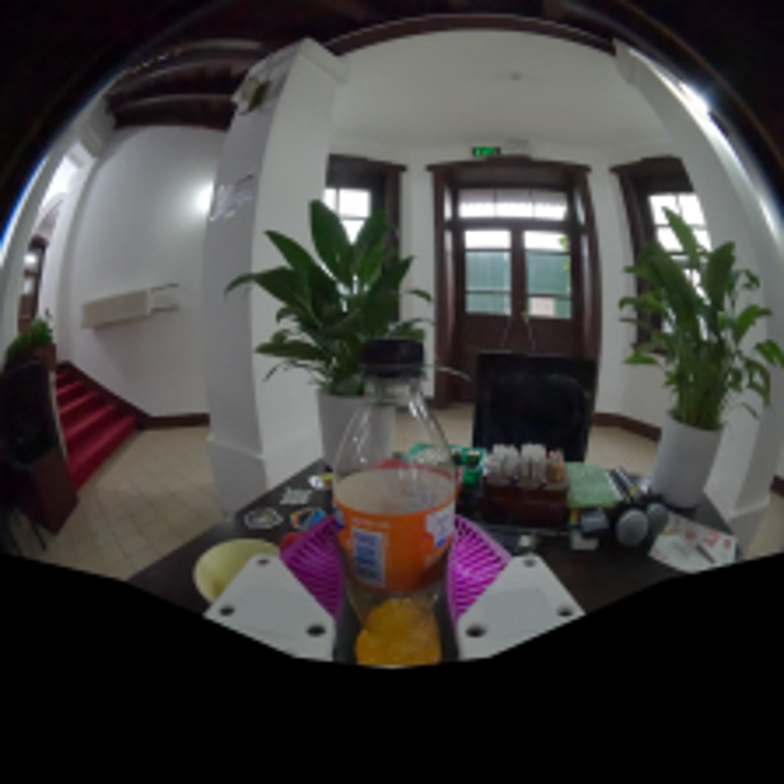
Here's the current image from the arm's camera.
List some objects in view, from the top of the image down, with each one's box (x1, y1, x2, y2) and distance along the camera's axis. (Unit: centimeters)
- green potted plant: [228, 200, 430, 466]; 57.4 cm
- black monitor: [472, 350, 595, 462]; 93.1 cm
- green book: [567, 462, 620, 508]; 43.4 cm
- brown wooden box: [480, 483, 570, 528]; 41.9 cm
- yellow bowl: [192, 539, 280, 602]; 23.6 cm

